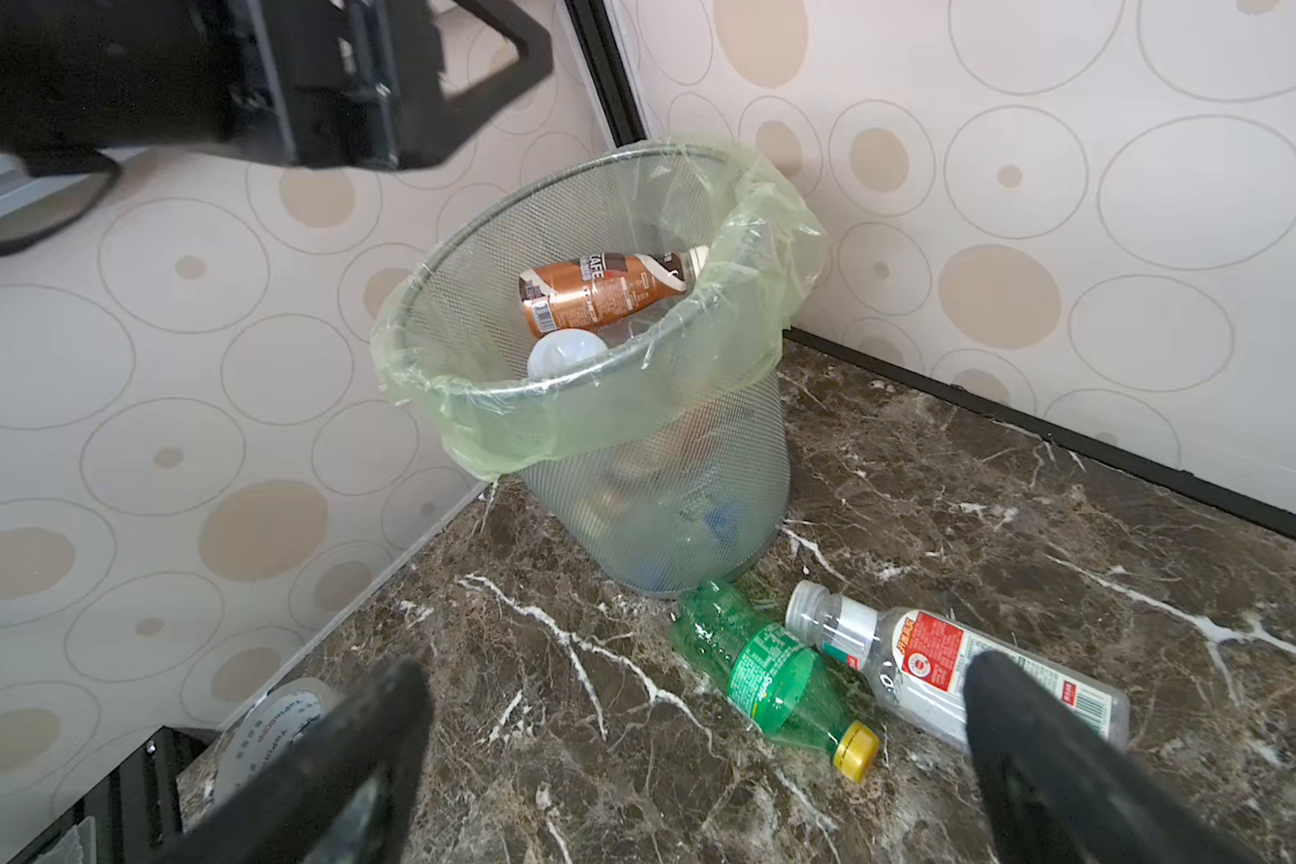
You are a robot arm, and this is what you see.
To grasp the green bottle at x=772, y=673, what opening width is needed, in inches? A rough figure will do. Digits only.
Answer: 2
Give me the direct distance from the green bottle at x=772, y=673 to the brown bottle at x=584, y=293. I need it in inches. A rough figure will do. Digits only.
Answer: 12
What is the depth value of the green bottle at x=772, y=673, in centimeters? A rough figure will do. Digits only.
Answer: 37
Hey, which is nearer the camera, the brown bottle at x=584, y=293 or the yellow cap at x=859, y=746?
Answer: yellow cap
